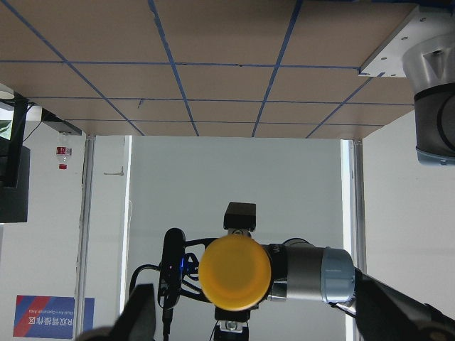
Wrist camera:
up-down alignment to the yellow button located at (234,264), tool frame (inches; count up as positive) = -1.4
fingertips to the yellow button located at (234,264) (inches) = 4.7
